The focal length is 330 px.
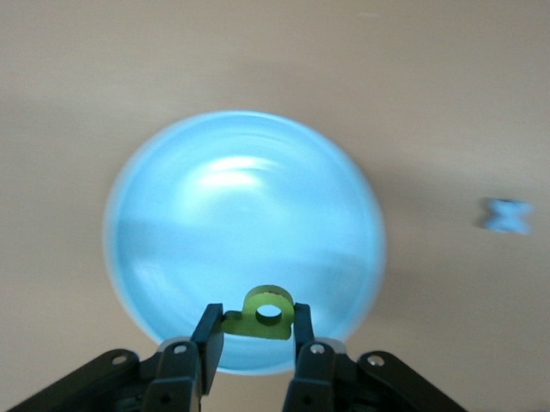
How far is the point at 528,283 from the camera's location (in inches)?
10.34

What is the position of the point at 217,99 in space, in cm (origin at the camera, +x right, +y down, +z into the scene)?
(-4.5, -8.3, 25.1)

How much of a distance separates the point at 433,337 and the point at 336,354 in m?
0.197

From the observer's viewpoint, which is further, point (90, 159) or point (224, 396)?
point (224, 396)

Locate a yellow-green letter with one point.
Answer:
(267, 313)

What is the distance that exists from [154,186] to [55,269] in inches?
4.69

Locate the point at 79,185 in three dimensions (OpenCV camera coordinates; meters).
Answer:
(-0.160, -0.019, 0.267)

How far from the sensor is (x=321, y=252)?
0.257 meters

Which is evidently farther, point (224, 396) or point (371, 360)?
point (224, 396)

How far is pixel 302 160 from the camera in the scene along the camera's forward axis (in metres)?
0.242

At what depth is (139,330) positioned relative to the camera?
0.285m

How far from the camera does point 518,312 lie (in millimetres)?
267

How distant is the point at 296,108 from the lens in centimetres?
24.9

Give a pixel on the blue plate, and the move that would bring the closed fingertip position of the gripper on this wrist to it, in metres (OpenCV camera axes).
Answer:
(241, 215), offset (-0.018, -0.057, 0.096)

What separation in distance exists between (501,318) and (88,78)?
0.378m

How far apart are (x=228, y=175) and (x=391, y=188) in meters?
0.126

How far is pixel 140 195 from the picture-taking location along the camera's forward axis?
9.99 inches

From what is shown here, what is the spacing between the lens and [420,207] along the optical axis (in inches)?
10.11

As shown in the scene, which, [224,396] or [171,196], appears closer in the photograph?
[171,196]
